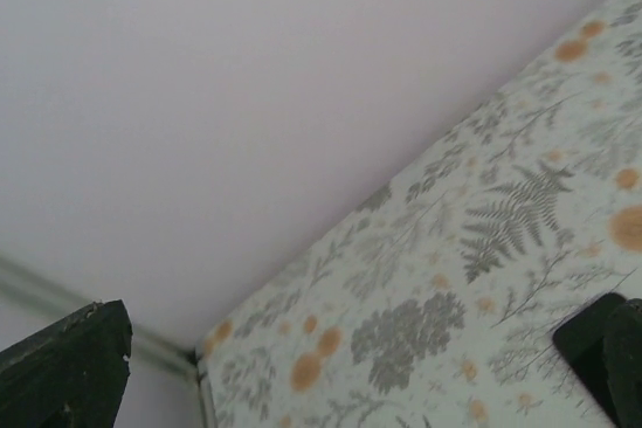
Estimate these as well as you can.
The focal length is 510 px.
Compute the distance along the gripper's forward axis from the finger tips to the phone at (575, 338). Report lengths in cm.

24 centimetres

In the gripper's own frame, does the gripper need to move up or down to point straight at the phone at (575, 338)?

down

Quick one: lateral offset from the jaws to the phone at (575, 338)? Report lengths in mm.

right by 178 millimetres

